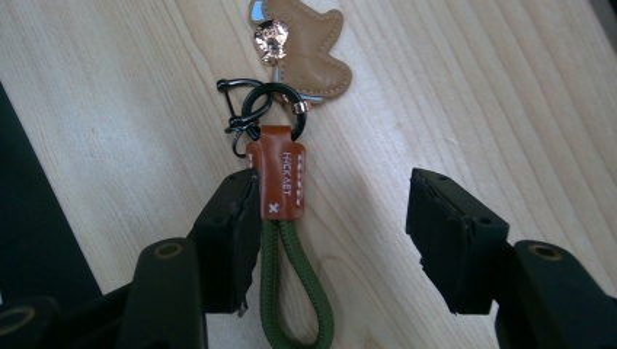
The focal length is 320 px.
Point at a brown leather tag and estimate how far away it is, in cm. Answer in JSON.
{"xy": [275, 154], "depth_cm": 13.1}
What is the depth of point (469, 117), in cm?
14.3
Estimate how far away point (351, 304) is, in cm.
14.3
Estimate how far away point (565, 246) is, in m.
0.142
